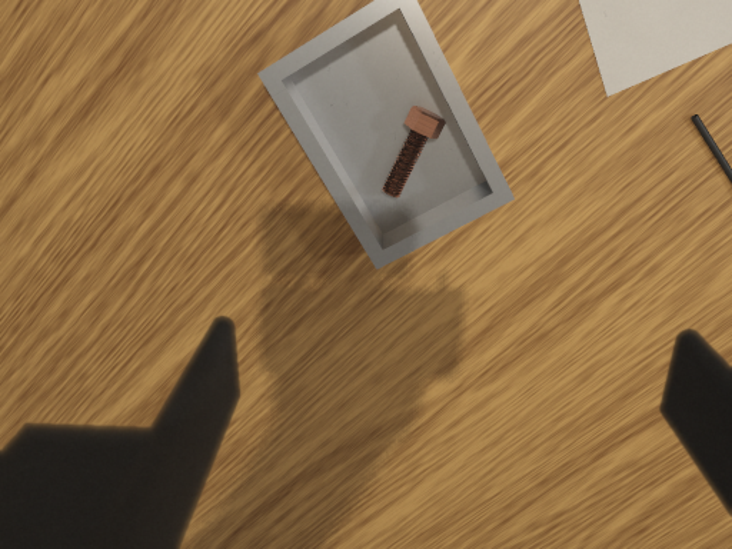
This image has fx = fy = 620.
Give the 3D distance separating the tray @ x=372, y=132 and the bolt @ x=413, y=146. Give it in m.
0.024 m.

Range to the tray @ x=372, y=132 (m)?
0.303 m.

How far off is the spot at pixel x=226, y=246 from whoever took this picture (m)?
0.333 m.

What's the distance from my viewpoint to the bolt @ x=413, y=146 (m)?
0.293 m.

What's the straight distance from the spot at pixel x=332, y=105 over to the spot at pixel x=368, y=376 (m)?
0.157 m.

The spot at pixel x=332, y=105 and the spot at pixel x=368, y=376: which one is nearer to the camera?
The spot at pixel x=332, y=105.

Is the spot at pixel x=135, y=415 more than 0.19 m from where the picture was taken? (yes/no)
Yes.

